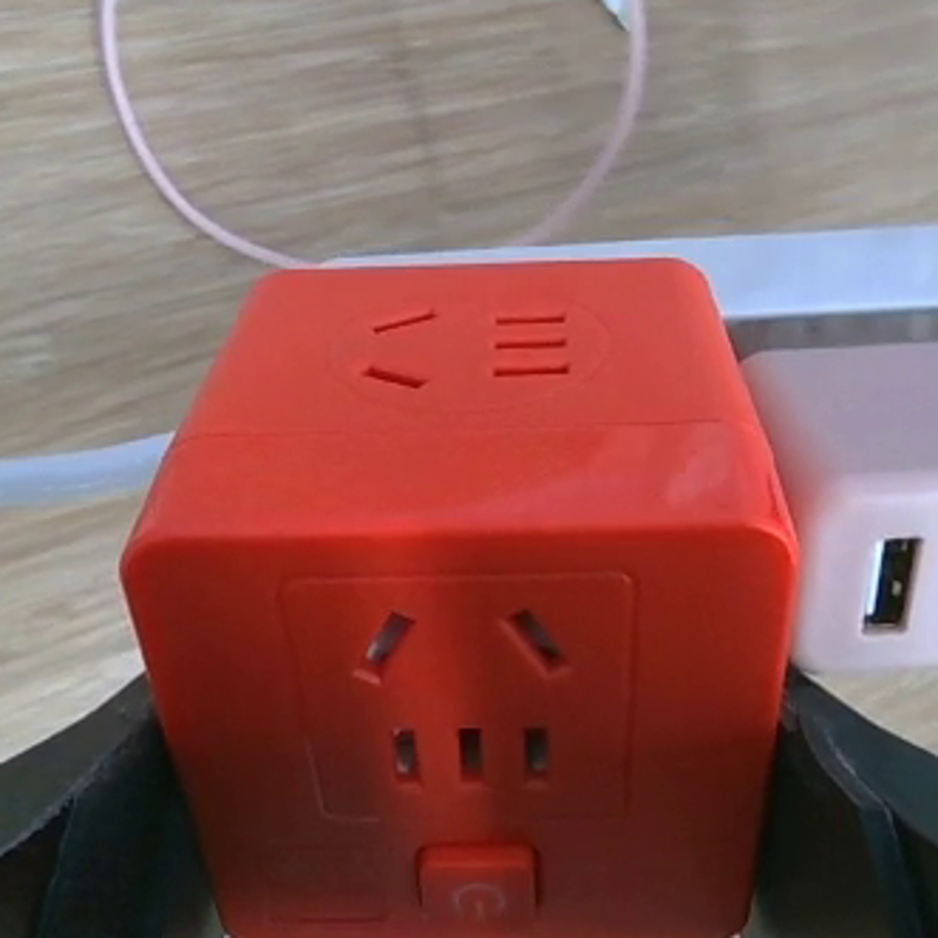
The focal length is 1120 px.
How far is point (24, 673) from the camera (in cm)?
25.5
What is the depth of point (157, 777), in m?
0.10
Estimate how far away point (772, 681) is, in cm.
10.3
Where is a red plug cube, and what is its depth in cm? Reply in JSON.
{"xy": [463, 559], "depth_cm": 9.5}
